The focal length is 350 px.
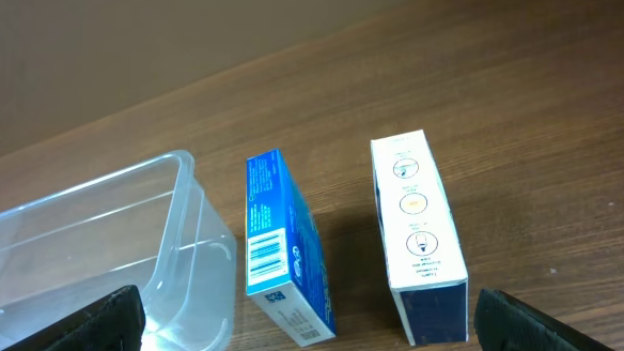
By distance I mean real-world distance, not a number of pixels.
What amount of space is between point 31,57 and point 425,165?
656 mm

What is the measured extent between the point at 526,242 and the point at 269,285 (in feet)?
0.578

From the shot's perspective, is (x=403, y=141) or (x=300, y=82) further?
(x=300, y=82)

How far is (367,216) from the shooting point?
0.945ft

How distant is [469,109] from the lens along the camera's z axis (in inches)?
13.17

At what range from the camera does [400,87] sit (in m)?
0.399

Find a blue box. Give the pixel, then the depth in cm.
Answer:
(284,247), 18.0 cm

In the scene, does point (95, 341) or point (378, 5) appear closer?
point (95, 341)

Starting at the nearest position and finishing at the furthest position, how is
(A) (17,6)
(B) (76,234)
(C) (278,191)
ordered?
1. (C) (278,191)
2. (B) (76,234)
3. (A) (17,6)

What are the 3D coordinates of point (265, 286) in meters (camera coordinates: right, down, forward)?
(-0.022, 0.053, 0.167)

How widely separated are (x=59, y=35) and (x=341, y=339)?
0.610 m

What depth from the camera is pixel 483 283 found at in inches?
8.69

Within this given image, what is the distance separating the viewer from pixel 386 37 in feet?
1.612

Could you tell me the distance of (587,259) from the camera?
20.9cm

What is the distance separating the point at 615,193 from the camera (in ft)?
0.758

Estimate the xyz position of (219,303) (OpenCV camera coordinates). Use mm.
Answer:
(-66, 91, 247)

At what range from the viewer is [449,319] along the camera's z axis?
0.177 m

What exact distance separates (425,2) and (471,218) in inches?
16.05
